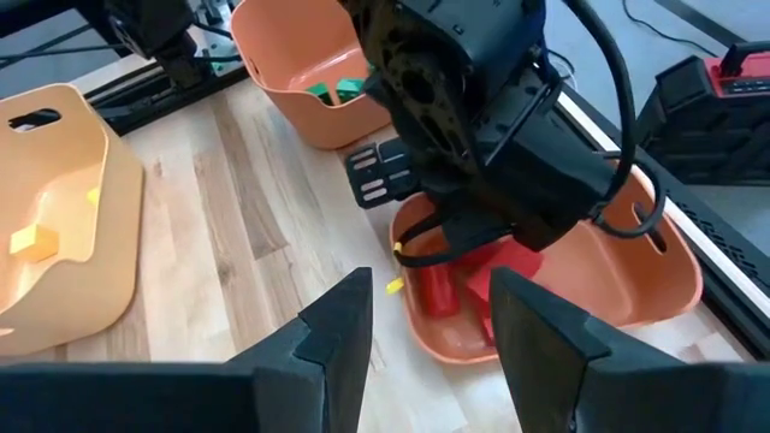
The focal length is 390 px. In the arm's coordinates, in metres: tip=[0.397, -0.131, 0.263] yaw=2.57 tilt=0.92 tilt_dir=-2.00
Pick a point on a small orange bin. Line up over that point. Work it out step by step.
Small orange bin: pixel (629, 278)
Spot straight below the gripper: (457, 399)
Error right in the picture ≈ 0.159 m
Error up in the picture ≈ 0.093 m
Picture right, in the arm's axes = (cos(yaw), sin(yaw)) = (cos(2.57), sin(2.57)) = (-0.841, 0.541)
Picture up, in the arm's axes = (-sin(yaw), cos(yaw)) = (-0.541, -0.841)
Move = error right · picture right + error up · picture up = 0.159 · (-0.841, 0.541) + 0.093 · (-0.541, -0.841) = (-0.184, 0.008) m
New position = tip + move = (0.397, -0.131) + (-0.184, 0.008) = (0.213, -0.123) m
Length of the move = √((-0.184)² + 0.008²) = 0.184 m
Lined up before moving (within 0.02 m)? 0.184 ≥ 0.02, so no
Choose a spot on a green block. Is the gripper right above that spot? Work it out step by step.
Green block: pixel (349, 85)
Spot straight below the gripper: (457, 399)
Error right in the picture ≈ -0.101 m
Error up in the picture ≈ 0.348 m
Picture right, in the arm's axes = (cos(yaw), sin(yaw)) = (cos(2.57), sin(2.57)) = (-0.841, 0.541)
Picture up, in the arm's axes = (-sin(yaw), cos(yaw)) = (-0.541, -0.841)
Move = error right · picture right + error up · picture up = -0.101 · (-0.841, 0.541) + 0.348 · (-0.541, -0.841) = (-0.103, -0.347) m
New position = tip + move = (0.397, -0.131) + (-0.103, -0.347) = (0.294, -0.478) m
Length of the move = √((-0.103)² + (-0.347)²) = 0.362 m
Lined up (within 0.02 m)? 0.362 ≥ 0.02, so no
